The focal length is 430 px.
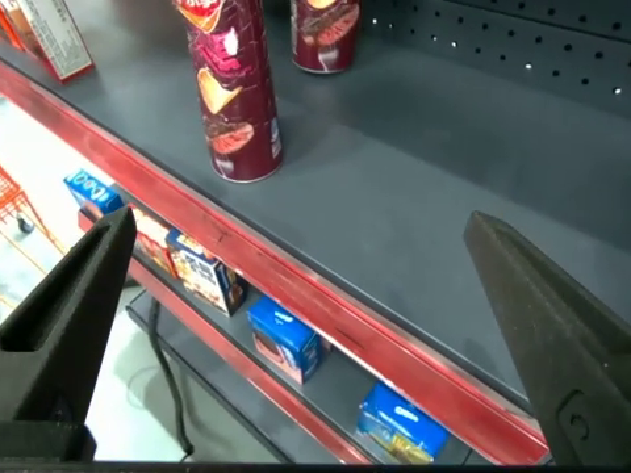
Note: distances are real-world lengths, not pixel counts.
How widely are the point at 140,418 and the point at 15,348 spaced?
1.272m

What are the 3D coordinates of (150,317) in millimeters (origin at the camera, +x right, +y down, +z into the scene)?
(-450, 222, 1150)

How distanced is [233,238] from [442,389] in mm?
188

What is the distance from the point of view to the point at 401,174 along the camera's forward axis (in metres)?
0.375

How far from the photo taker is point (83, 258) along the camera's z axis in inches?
3.77

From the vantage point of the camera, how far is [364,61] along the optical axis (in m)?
0.478

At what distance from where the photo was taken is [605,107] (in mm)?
410

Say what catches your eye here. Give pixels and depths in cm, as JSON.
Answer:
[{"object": "can", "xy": [235, 91], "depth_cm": 30.1}]

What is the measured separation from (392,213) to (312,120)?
13.5 cm

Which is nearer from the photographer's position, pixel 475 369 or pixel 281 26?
pixel 475 369

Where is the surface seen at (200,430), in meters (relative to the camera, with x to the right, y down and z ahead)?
(-0.313, 0.529, 1.155)

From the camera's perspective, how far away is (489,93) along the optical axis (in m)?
0.435

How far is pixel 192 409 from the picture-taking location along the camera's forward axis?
1.183 metres

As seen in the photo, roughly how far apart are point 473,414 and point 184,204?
0.272 m

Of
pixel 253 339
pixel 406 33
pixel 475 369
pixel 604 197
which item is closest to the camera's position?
pixel 475 369

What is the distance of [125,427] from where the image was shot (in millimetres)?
1152

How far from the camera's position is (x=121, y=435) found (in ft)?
3.755
